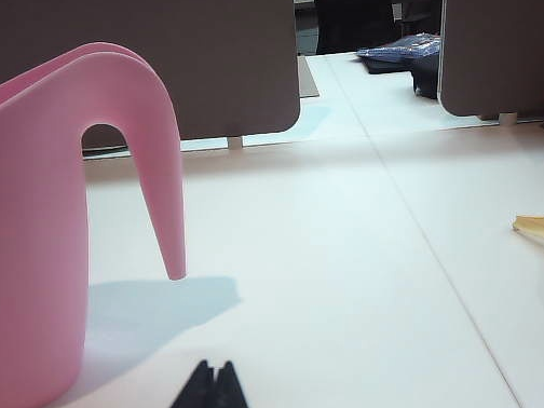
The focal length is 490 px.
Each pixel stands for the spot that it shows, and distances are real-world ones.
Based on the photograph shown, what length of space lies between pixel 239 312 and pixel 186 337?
46 millimetres

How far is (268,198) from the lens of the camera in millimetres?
577

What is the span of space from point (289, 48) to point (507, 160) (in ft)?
1.040

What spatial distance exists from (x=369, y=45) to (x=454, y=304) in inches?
104.64

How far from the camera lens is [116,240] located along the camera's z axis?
0.519 m

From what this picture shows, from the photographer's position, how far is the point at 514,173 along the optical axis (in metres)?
0.583

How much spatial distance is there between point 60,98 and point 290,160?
0.446 metres

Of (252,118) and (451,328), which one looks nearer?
(451,328)

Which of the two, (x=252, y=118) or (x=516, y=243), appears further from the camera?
(x=252, y=118)

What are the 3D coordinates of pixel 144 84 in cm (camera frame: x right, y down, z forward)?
(-7.5, -7.0, 28.5)

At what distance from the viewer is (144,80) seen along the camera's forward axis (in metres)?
0.284

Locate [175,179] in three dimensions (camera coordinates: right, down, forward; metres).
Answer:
(-0.064, -0.016, 0.321)

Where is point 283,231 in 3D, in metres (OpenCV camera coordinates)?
(0.012, 0.028, 0.505)

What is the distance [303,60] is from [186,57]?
2.344ft

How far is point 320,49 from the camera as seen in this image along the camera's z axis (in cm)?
293.8

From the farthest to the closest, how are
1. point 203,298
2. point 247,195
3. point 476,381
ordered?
point 247,195
point 203,298
point 476,381

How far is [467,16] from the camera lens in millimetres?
653

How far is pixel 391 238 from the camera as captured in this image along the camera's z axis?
0.474 metres

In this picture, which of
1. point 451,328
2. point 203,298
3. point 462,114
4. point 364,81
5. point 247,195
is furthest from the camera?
point 364,81

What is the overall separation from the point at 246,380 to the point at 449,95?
21.11 inches

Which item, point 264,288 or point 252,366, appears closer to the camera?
point 252,366

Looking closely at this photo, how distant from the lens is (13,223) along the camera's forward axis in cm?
26.5

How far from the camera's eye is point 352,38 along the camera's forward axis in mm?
2833
